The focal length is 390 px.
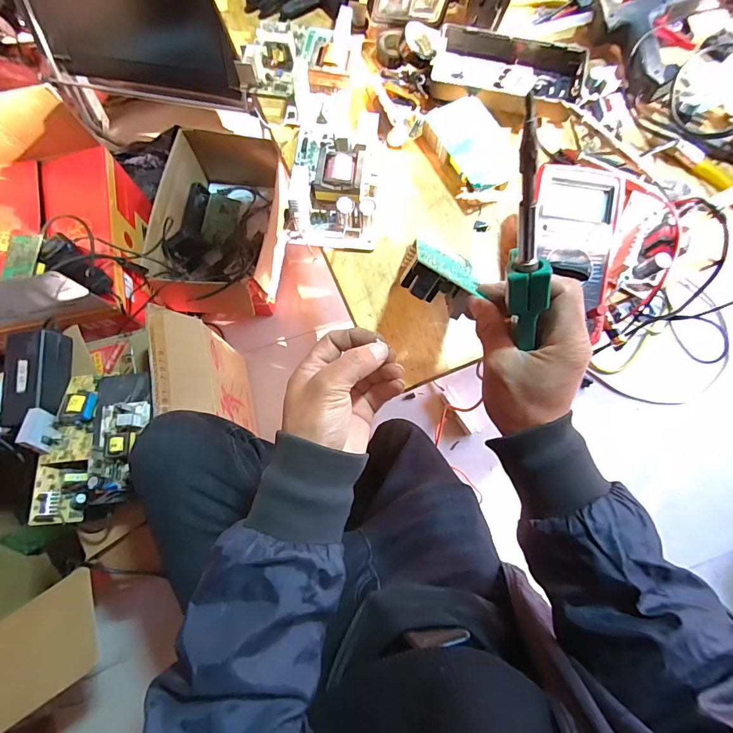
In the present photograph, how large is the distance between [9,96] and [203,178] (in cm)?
39.0

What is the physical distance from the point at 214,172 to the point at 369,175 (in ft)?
2.479

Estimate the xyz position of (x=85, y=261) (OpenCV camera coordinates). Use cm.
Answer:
(-49.8, -18.6, 69.9)

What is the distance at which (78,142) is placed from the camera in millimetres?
797

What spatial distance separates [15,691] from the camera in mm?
529

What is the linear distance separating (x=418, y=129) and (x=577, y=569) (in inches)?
19.89

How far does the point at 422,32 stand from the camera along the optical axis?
1.631 ft

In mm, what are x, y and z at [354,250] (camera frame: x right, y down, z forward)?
(-14, -134, 457)

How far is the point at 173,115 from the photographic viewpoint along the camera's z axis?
116.9 cm

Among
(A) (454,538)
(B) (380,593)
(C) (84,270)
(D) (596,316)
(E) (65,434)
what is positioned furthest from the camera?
(C) (84,270)

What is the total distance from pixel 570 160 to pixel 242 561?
543mm

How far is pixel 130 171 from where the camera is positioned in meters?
1.114

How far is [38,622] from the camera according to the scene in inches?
22.24

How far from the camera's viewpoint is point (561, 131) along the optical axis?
1.617 ft

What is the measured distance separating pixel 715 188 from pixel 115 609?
127.5 cm

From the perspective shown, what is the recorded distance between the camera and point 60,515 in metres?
0.573

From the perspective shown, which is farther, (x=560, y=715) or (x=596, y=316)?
(x=596, y=316)

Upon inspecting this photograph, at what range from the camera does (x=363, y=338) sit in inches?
13.29

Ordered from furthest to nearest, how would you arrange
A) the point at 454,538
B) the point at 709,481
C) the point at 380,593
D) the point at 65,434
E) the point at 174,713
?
the point at 709,481 > the point at 65,434 > the point at 454,538 > the point at 380,593 > the point at 174,713

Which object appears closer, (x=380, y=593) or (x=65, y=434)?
(x=380, y=593)

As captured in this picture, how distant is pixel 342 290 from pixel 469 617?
359mm

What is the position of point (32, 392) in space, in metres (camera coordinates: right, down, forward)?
(-0.513, 0.040, 0.605)

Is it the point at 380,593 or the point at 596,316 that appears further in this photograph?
the point at 380,593
